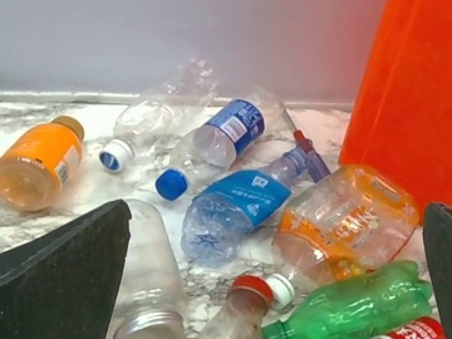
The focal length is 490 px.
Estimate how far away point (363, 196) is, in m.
0.551
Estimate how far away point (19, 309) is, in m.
0.090
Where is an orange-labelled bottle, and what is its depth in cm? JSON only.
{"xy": [33, 171], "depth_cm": 46.0}
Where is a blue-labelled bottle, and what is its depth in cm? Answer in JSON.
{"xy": [231, 209], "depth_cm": 49.8}
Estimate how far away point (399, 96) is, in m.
0.559
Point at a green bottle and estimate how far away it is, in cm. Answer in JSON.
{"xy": [348, 312], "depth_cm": 43.2}
